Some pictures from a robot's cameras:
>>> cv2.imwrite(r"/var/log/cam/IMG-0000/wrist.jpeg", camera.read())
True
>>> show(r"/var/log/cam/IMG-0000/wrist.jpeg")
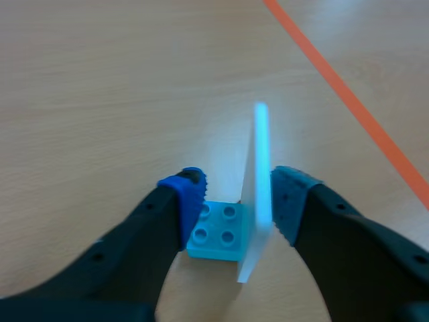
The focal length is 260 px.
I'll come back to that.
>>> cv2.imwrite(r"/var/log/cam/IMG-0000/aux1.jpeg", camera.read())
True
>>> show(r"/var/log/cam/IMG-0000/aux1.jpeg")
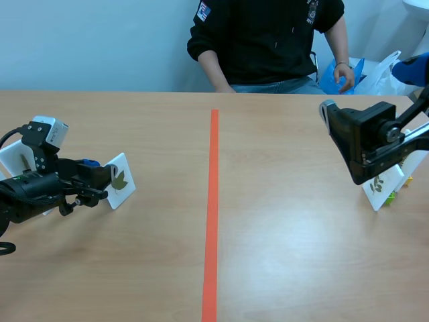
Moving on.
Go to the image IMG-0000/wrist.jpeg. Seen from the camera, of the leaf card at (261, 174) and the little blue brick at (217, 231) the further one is the little blue brick.
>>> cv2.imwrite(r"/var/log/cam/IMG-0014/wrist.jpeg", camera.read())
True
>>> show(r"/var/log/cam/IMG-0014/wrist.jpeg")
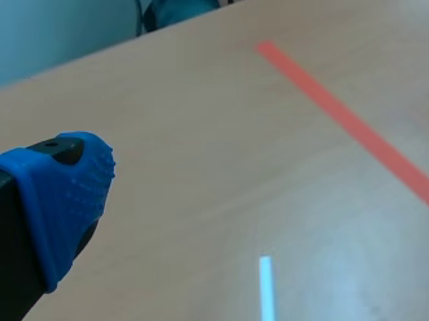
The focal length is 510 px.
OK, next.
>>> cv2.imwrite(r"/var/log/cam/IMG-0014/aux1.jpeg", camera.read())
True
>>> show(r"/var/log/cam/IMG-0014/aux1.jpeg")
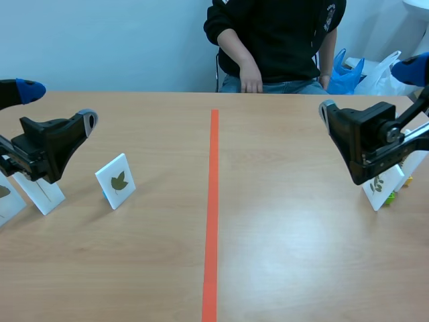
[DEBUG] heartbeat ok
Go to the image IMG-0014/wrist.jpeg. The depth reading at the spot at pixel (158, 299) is thirty-four centimetres.
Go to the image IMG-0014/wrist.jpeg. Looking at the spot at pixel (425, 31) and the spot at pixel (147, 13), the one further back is the spot at pixel (147, 13).
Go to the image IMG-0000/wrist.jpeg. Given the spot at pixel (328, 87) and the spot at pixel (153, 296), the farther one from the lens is the spot at pixel (328, 87).
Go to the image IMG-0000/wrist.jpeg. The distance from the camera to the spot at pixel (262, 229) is ten centimetres.
